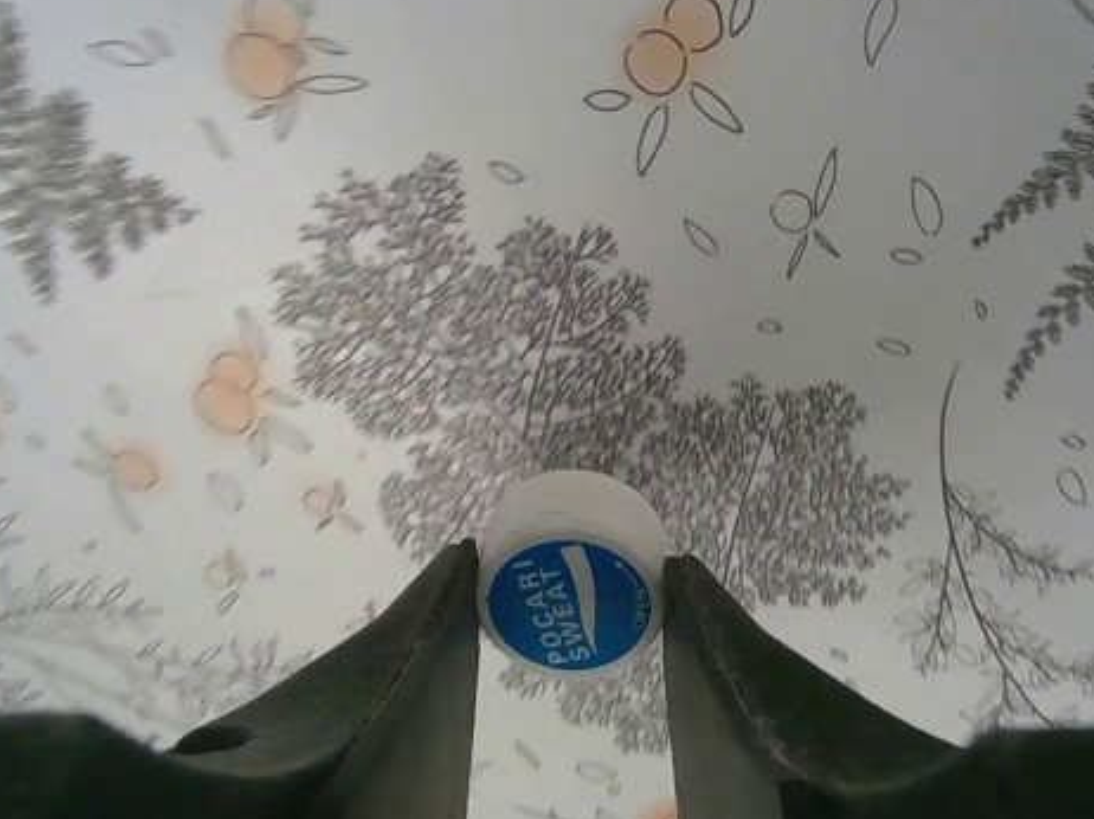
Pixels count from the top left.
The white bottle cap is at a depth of one hundred thirty-six millimetres.
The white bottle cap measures twenty-seven millimetres across.
